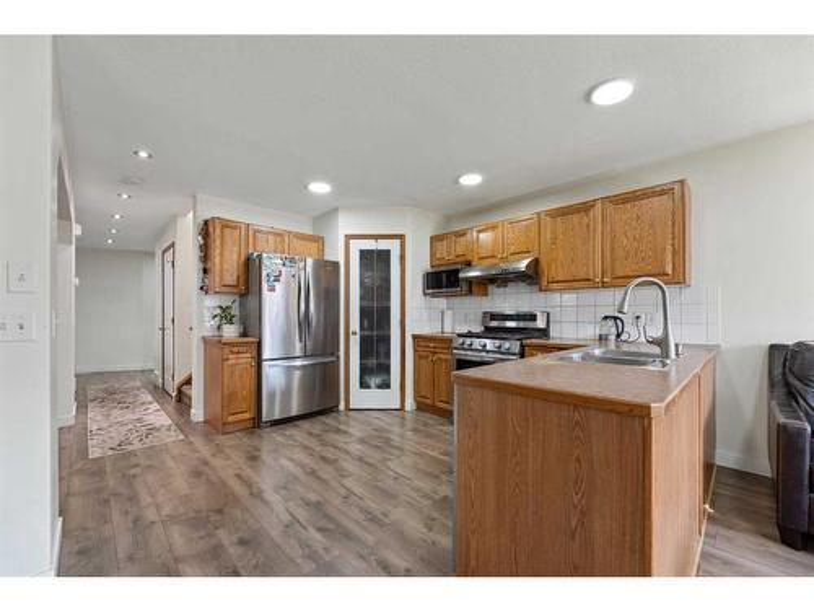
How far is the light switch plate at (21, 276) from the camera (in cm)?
141.5
